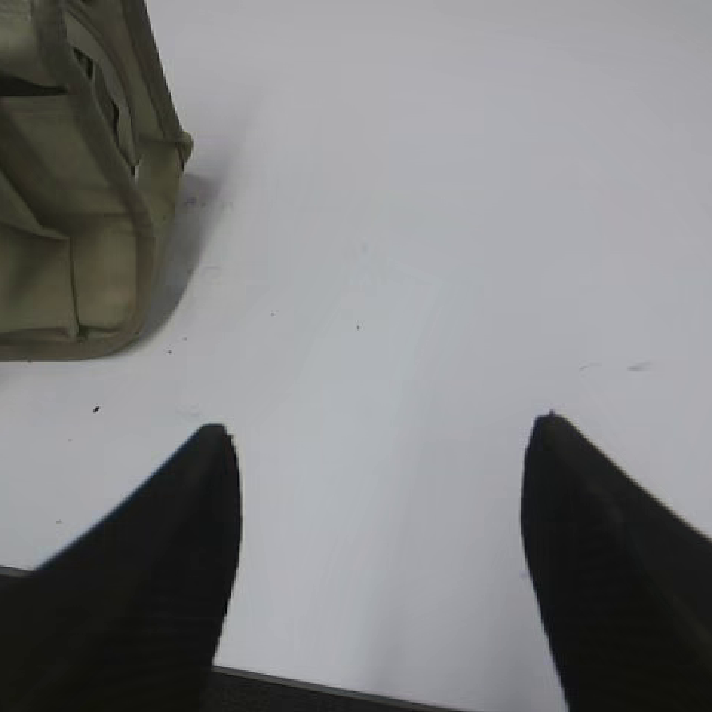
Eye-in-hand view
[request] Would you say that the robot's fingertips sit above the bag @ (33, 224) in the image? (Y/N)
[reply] N
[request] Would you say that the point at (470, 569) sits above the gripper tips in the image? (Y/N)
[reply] N
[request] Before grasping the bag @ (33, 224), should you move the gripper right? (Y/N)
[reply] N
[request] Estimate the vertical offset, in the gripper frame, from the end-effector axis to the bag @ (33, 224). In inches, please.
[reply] down: 0.9 in
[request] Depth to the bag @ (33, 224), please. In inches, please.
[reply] 13.2 in
